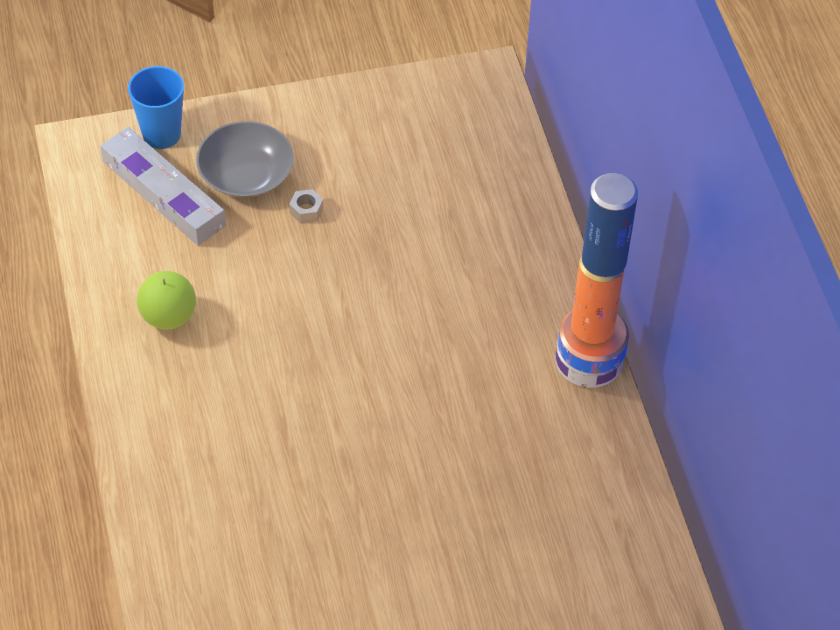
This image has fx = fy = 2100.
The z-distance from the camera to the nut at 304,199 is 2.75 m.
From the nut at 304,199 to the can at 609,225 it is 0.54 m.
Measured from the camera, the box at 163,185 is 2.73 m away.
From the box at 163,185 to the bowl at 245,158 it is 0.13 m.
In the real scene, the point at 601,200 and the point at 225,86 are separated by 1.53 m, point to point.
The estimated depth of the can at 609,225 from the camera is 2.36 m.
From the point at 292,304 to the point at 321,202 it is 0.15 m.
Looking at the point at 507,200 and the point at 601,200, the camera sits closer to the point at 601,200.
